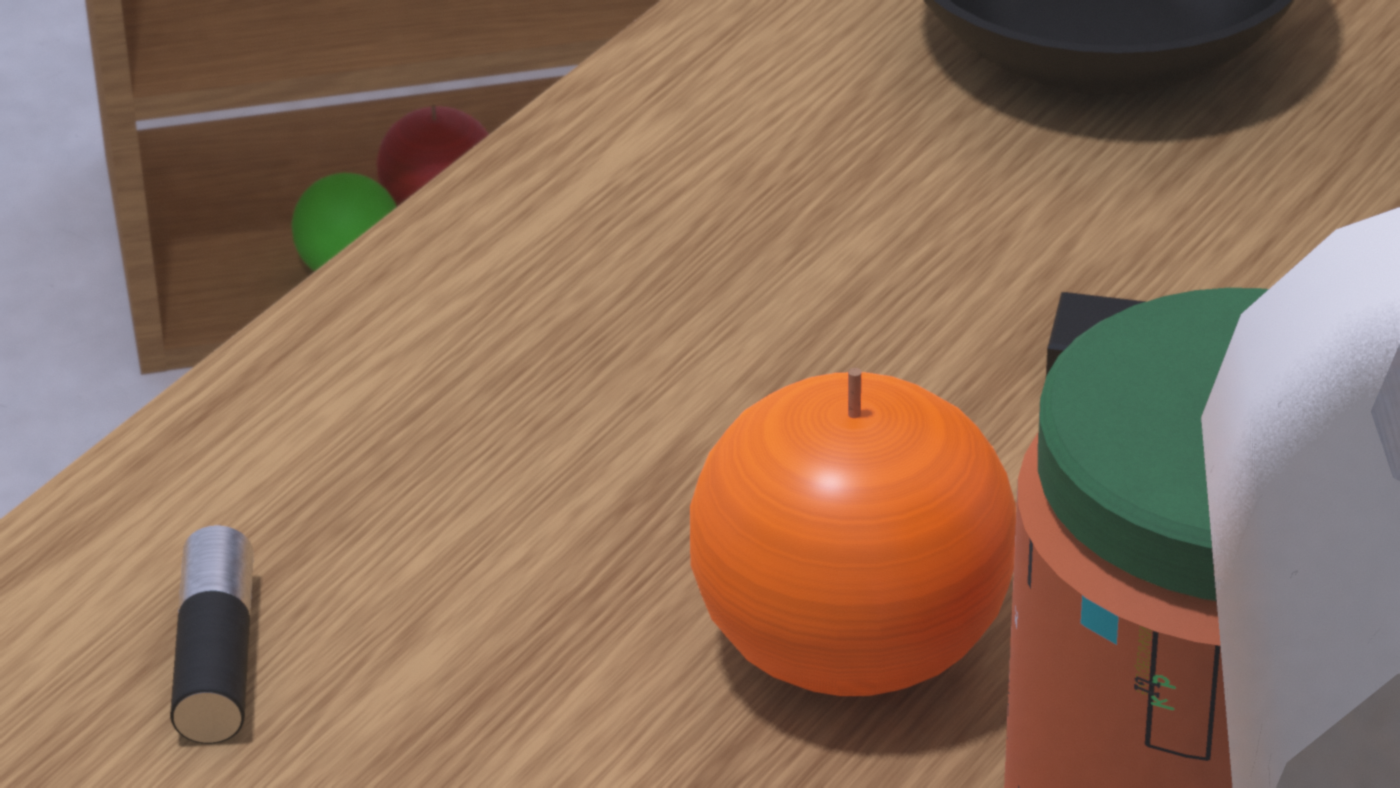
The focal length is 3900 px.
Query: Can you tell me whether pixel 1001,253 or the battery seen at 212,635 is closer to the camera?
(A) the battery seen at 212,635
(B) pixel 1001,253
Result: (A)
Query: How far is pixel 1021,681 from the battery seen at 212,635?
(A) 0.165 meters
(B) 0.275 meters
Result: (A)
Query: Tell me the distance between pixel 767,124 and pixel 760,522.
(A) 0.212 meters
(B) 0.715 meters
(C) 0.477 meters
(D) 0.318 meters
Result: (A)
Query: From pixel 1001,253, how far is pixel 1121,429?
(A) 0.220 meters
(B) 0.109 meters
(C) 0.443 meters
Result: (A)
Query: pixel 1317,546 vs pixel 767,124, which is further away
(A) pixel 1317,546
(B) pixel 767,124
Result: (B)
